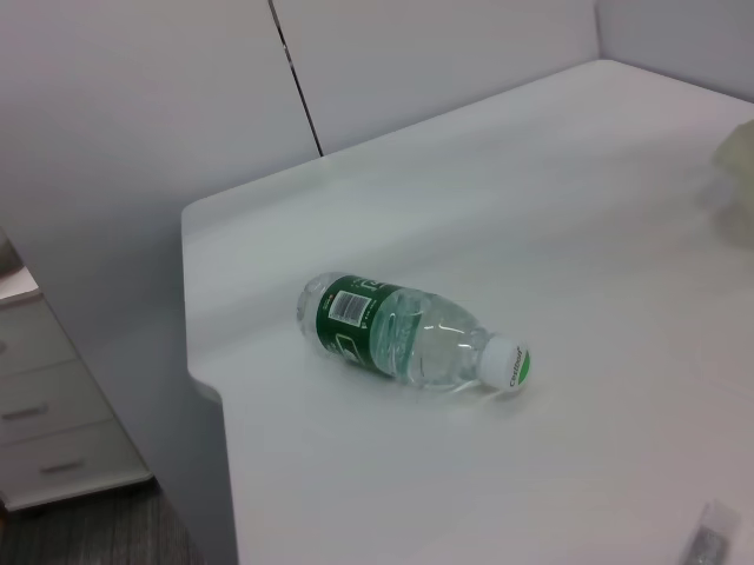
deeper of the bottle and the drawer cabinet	drawer cabinet
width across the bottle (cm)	6.2
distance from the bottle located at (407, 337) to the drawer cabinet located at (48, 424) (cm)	126.4
